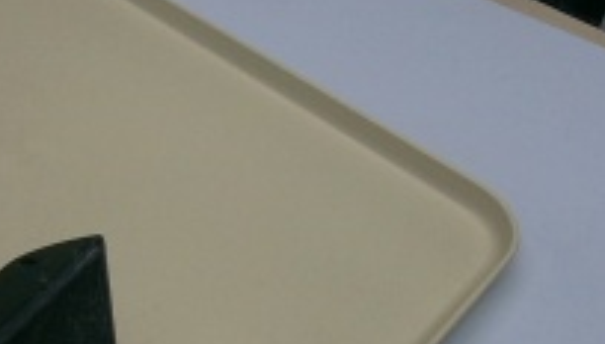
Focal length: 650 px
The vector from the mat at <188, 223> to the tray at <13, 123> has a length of 100 mm.
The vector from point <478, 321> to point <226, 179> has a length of 124 mm.
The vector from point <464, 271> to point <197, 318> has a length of 112 mm.
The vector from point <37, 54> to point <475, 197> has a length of 233 mm.
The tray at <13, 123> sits 300 mm from the camera.
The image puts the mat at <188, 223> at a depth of 265 mm.
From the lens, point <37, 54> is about 345 mm away.
